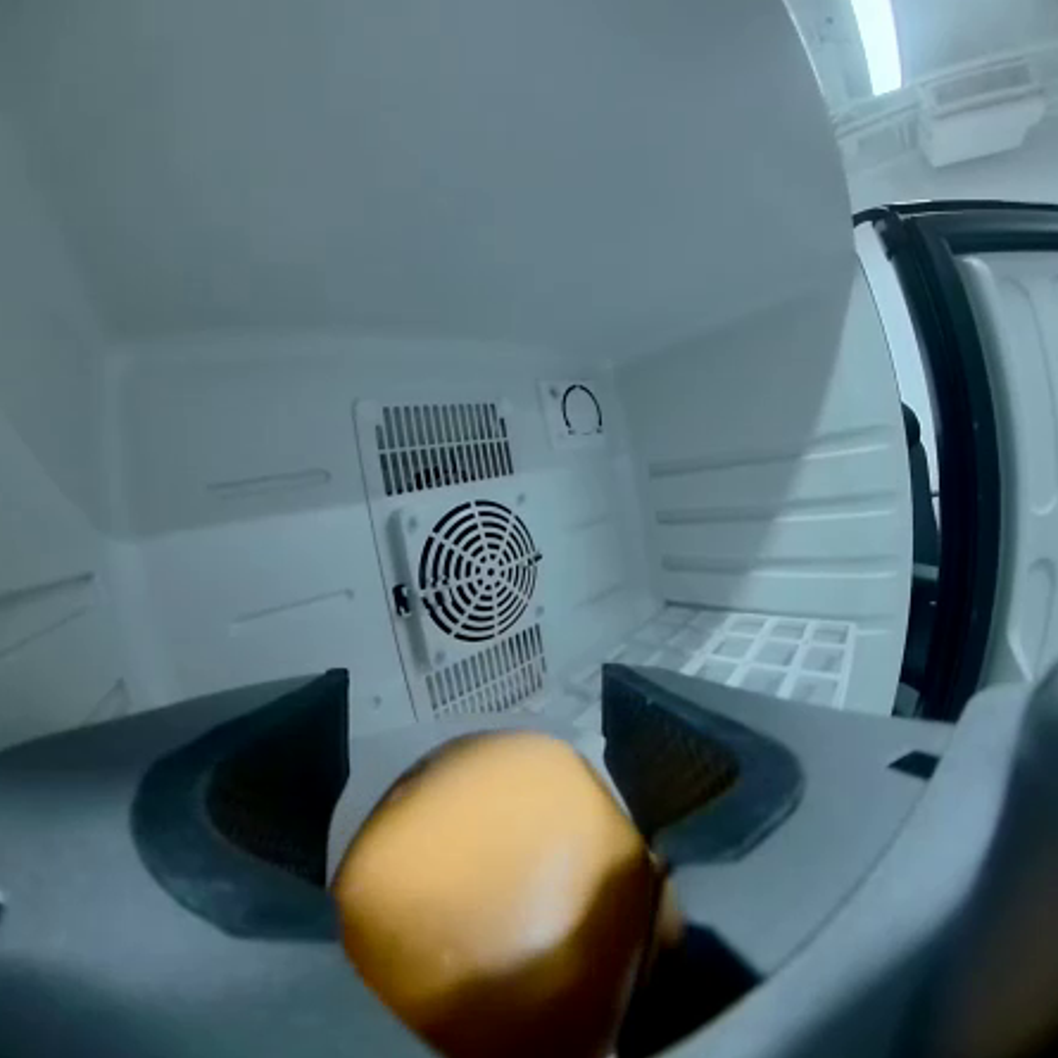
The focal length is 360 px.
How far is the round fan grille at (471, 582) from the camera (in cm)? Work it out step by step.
Actual size ≈ 8.1 cm
Opposite edges: (447, 632), (508, 509)
Size in the image = √((508 - 447)² + (632 - 509)²) = 137 px
Distance from the camera = focal length × actual size / size in the image = 360 × 8.1 / 137 = 21.3 cm
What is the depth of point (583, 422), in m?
0.278
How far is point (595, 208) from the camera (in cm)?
10.6
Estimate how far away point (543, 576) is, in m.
0.241
